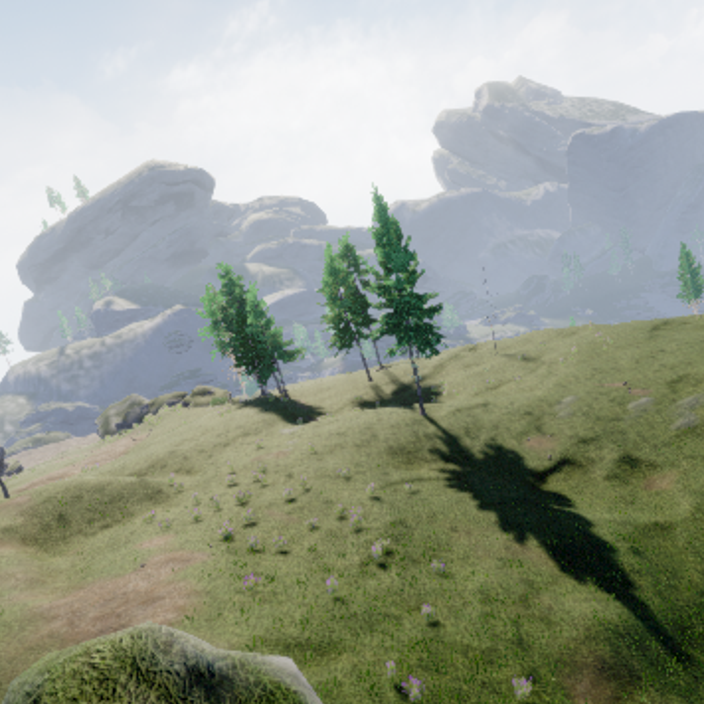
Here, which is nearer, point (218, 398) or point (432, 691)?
point (432, 691)

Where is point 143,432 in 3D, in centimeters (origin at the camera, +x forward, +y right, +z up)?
(6695, -2060, -815)

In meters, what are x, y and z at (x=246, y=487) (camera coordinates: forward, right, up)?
(36.22, -5.65, -7.57)

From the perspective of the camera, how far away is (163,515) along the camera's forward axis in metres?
34.8

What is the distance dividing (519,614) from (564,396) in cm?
2118

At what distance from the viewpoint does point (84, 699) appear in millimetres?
3587

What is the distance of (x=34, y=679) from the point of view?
13.1 feet

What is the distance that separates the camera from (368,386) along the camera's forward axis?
58.8m

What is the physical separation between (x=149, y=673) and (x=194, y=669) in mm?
244

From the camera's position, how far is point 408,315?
39394 mm

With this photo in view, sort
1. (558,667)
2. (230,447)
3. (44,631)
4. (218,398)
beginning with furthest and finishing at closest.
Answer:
(218,398) → (230,447) → (44,631) → (558,667)

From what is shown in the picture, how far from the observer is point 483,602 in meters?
22.3

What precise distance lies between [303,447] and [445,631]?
20.3 metres

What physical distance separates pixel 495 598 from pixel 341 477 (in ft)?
43.9

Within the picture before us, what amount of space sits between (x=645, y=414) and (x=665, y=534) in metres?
11.0

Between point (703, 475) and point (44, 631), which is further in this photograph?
point (703, 475)

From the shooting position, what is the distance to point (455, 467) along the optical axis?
3577cm

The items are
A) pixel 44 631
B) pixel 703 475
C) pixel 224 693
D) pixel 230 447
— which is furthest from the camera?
pixel 230 447

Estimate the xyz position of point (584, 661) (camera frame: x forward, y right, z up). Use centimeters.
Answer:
(2014, 766, -1015)

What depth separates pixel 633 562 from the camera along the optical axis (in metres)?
24.9

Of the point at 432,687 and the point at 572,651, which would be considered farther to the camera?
the point at 572,651

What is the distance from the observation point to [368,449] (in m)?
38.8

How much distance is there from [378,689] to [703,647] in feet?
39.2
